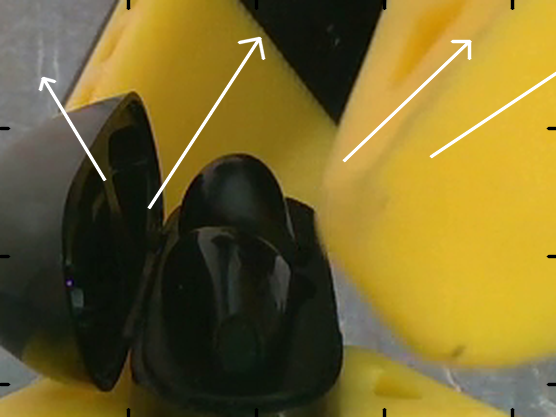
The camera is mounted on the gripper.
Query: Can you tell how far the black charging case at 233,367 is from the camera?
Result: Along the camera's viewing axis, the black charging case at 233,367 is 6.6 centimeters out.
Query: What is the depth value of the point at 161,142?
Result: Looking through the camera, the point at 161,142 is about 11.7 centimeters away.
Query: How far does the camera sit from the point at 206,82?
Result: The distance from the camera to the point at 206,82 is 12.3 centimeters.
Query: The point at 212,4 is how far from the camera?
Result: Looking through the camera, the point at 212,4 is about 12.6 centimeters away.
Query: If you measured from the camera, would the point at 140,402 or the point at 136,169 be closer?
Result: Comparing the point at 140,402 and the point at 136,169, the smaller distance from the camera belongs to the point at 140,402.
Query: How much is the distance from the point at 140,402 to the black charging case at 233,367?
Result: The straight-line distance between the point at 140,402 and the black charging case at 233,367 is 0.9 centimeters.
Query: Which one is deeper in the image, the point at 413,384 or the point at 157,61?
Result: Between the point at 157,61 and the point at 413,384, the greater distance from the camera belongs to the point at 157,61.
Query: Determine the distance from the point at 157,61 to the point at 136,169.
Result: The direct distance between the point at 157,61 and the point at 136,169 works out to 3.4 centimeters.
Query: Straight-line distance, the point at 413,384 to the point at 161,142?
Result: A straight line from the point at 413,384 to the point at 161,142 would be 5.5 centimeters long.
